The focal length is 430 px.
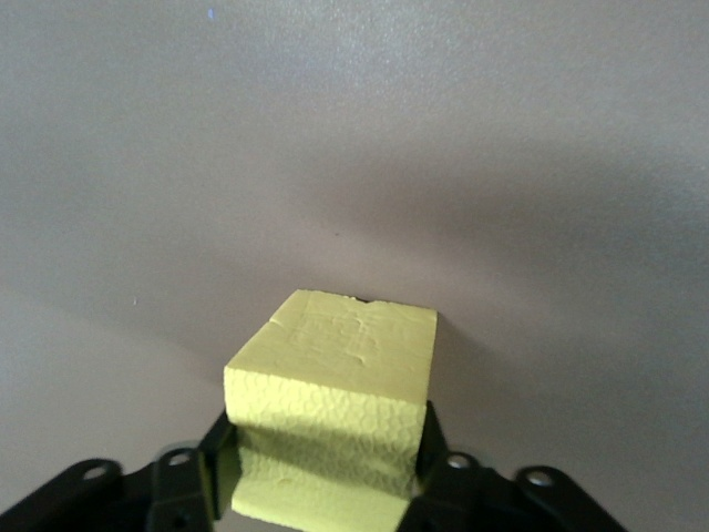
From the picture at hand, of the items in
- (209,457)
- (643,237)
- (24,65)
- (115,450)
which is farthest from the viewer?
(115,450)

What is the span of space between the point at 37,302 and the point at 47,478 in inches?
4.99

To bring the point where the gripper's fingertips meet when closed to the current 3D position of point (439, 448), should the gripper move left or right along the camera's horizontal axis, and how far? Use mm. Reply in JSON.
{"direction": "right", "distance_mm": 34}

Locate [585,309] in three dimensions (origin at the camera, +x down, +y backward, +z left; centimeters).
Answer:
(1.5, -15.9, -8.5)

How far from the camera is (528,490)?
3.99 inches

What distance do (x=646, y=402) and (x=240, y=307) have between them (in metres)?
0.170

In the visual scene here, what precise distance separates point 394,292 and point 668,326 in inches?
3.96

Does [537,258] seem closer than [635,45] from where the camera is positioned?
No

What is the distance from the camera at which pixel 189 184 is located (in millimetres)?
176

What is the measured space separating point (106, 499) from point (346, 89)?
0.140m

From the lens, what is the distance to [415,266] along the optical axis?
0.550 ft

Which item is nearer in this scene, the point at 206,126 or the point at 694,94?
the point at 694,94

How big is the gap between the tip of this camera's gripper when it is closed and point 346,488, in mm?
33

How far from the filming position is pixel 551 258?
15.5 centimetres

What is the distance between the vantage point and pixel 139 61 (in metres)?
0.163

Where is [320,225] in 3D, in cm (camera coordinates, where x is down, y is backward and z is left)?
(-1.8, -17.0, 1.5)

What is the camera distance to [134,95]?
0.550 feet

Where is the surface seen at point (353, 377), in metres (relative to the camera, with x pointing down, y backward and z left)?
(0.032, -0.128, 0.001)

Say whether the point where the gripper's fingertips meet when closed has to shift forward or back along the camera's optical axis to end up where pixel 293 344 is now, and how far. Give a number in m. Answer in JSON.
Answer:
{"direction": "back", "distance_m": 0.021}

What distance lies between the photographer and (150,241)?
0.189 m

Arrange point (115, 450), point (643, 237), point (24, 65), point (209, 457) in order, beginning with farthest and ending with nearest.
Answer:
1. point (115, 450)
2. point (24, 65)
3. point (643, 237)
4. point (209, 457)

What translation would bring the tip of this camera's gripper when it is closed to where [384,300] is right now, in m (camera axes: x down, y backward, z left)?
(-0.050, -0.011, -0.021)

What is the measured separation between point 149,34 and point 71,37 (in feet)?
0.111

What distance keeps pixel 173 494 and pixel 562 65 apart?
0.528 ft

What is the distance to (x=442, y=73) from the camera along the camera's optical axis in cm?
14.2

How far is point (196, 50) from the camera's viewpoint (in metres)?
0.157
